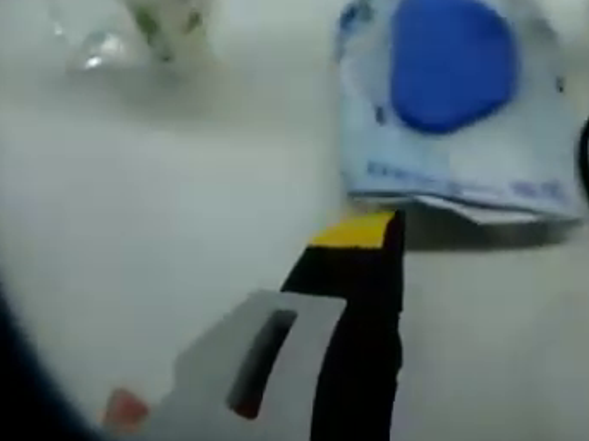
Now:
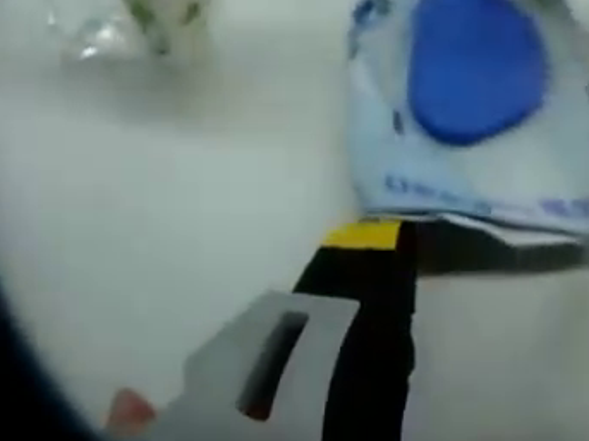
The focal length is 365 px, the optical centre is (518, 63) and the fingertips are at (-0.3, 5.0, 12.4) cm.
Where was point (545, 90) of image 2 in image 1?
[516, 83]
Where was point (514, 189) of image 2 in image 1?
[486, 173]
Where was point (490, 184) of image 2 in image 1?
[464, 169]
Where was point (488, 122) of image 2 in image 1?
[463, 113]
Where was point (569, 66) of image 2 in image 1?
[538, 60]
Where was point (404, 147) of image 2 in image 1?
[386, 137]
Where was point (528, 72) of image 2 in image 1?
[500, 67]
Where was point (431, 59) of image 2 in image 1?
[411, 58]
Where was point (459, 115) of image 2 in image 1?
[436, 107]
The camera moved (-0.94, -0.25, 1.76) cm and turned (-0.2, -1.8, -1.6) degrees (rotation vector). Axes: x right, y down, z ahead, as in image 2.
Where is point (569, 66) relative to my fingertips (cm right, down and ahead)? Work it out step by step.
In image 1: (538, 60)
Lens distortion: small
Corrected for the turn = (538, 60) rotated by (0.2, 1.8, 1.6) degrees = (550, 59)
Disparity in x = 550 − 569 = -19 px
Pixels from centre = 550 − 518 = 32 px
Depth = (focal length × move right − pixels from centre × move ahead) ÷ disparity = (365 × (-0.94) − 32 × 1.76) ÷ (-19) = (-343.1 − 56.32) ÷ (-19) = -399.42 ÷ (-19) = 21.0 cm
Right of the camera = (x − centre x) × depth ÷ focal length = (569 − 518) × 21.0 ÷ 365 = 2.9 cm
Down from the camera = (y − centre y) × depth ÷ focal length = (66 − 63) × 21.0 ÷ 365 = 0.2 cm
From the fingertips = (right, down, depth) − fingertips = (2.9, 0.2, 21.0) − (-0.3, 5.0, 12.4) = (3.2, -4.8, 8.6) cm
Between the fingers? no
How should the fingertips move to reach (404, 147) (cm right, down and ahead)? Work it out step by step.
In image 1: (386, 137)
Lens distortion: small
Corrected for the turn = (386, 137) rotated by (0.2, 1.8, 1.6) degrees = (397, 131)
Disparity in y = 131 − 147 = -16 px
Pixels from centre = 131 − 63 = 68 px
Depth = (focal length × move down − pixels from centre × move ahead) ÷ disparity = (365 × (-0.25) − 68 × 1.76) ÷ (-16) = (-91.25 − 119.68) ÷ (-16) = -210.93 ÷ (-16) = 13.2 cm
Right of the camera ≈ -4.4 cm
Down from the camera ≈ 3.2 cm
From the fingertips = (right, down, depth) − fingertips = (-4.4, 3.2, 13.2) − (-0.3, 5.0, 12.4) = (-4.1, -1.8, 0.8) cm
Between the fingers? no
